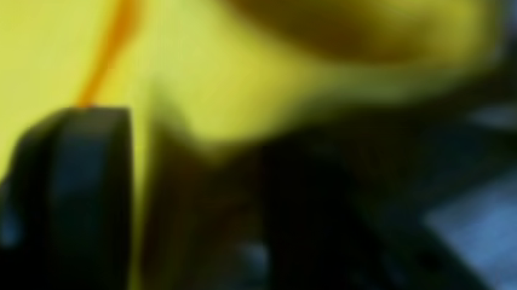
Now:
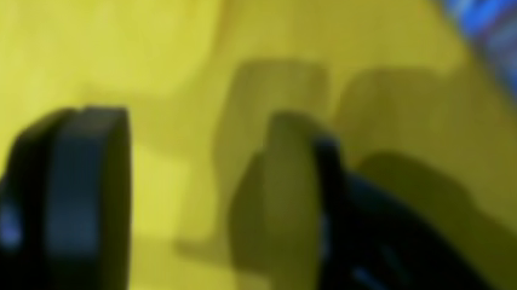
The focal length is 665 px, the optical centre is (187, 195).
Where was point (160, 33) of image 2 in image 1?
out of view
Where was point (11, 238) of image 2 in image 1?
on the gripper
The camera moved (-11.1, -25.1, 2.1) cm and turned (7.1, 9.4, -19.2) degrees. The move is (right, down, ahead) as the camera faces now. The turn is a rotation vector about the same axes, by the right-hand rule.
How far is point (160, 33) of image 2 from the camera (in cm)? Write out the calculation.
Match in image 1: out of view, so can't triangulate
Estimated depth ≈ 18.6 cm
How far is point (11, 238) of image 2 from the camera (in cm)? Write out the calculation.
Match in image 1: it moves with the camera, so can't triangulate
Estimated depth ≈ 8.4 cm
